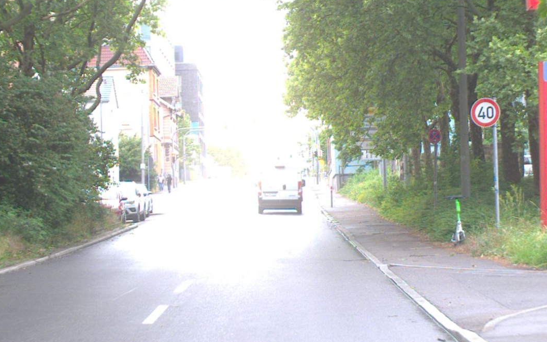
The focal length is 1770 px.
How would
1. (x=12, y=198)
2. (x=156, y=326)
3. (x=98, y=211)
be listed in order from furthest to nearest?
(x=98, y=211), (x=12, y=198), (x=156, y=326)

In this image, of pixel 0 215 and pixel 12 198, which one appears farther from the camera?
pixel 12 198

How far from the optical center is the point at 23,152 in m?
38.4

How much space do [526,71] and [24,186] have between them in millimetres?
11284

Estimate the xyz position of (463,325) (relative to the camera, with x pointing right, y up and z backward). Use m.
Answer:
(2.06, -1.66, -19.19)

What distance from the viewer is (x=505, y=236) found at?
115 feet

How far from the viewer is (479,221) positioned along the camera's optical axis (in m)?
42.1

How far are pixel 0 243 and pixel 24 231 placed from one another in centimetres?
349

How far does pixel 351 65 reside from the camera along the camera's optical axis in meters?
58.2

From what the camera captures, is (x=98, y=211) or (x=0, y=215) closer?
(x=0, y=215)

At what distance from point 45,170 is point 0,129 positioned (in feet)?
4.88

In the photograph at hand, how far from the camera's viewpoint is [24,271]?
1204 inches

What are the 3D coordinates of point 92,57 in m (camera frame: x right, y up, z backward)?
(-5.04, 3.14, -49.63)

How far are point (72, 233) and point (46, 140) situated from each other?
300cm

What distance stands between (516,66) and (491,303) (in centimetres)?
1903

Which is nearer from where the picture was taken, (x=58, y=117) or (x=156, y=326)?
(x=156, y=326)

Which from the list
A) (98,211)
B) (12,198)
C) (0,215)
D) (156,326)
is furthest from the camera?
(98,211)

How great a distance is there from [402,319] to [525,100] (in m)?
20.9

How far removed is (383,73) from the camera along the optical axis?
49977 mm

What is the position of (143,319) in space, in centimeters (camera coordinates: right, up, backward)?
(-148, -168, -2012)

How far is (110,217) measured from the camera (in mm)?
50078

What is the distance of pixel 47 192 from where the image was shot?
39.1 m

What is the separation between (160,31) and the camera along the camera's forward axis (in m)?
60.8
